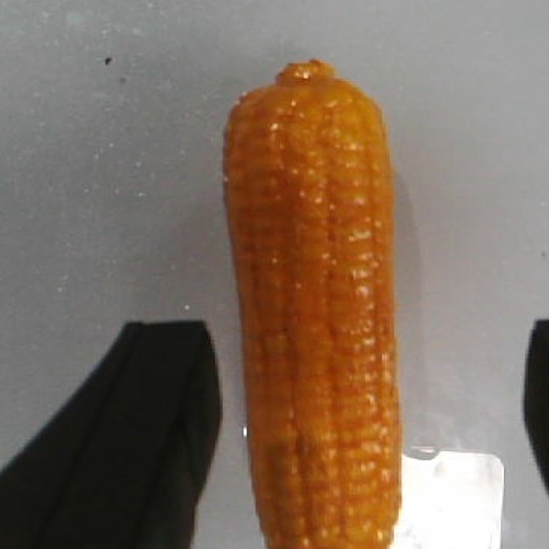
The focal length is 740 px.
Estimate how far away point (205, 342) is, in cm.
10.5
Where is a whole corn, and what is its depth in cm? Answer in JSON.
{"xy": [309, 196], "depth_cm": 17.5}
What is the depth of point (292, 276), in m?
0.173
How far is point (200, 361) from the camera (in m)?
0.100
